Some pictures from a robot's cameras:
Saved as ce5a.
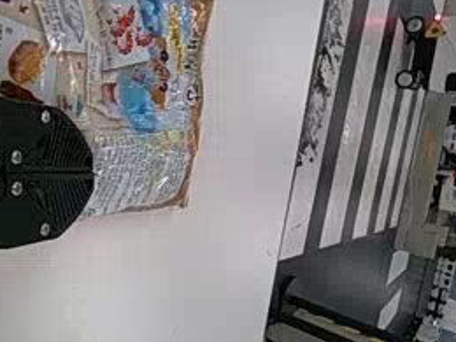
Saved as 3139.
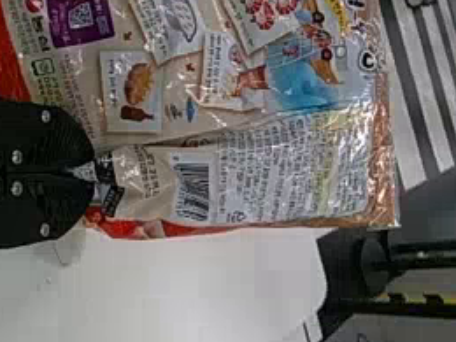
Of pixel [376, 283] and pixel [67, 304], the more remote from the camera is pixel [376, 283].
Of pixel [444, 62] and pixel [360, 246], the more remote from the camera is pixel [444, 62].
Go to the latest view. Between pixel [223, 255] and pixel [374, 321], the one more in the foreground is pixel [223, 255].
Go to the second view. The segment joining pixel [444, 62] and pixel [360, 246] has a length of 3337 mm.
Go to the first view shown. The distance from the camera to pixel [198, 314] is 415 mm.
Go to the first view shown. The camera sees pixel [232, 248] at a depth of 446 mm.
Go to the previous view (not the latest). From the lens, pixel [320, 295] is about 3325 mm away.
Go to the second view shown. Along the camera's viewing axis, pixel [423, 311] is 1280 mm out.
